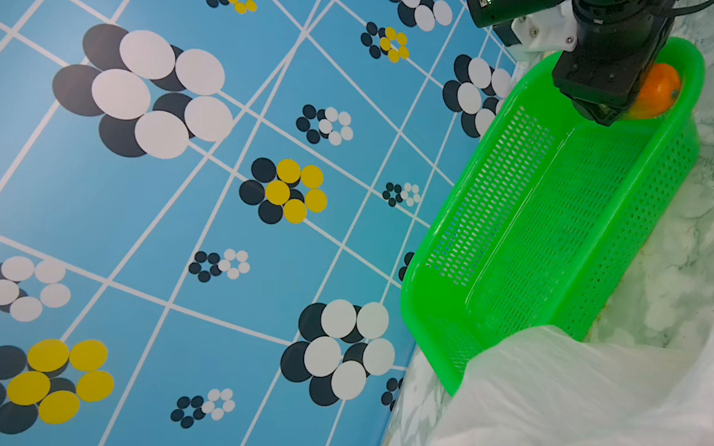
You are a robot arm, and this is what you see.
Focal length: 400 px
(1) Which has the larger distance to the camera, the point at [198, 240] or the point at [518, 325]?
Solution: point at [198, 240]
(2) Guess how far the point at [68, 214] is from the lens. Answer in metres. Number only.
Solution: 0.517
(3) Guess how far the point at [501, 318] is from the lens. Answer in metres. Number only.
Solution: 0.475
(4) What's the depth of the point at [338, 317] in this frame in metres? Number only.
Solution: 0.619
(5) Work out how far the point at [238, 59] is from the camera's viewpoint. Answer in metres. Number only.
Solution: 0.595
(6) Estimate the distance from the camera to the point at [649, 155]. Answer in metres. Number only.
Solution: 0.289
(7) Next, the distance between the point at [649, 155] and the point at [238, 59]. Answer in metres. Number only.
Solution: 0.520
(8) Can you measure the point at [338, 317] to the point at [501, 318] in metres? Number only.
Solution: 0.254
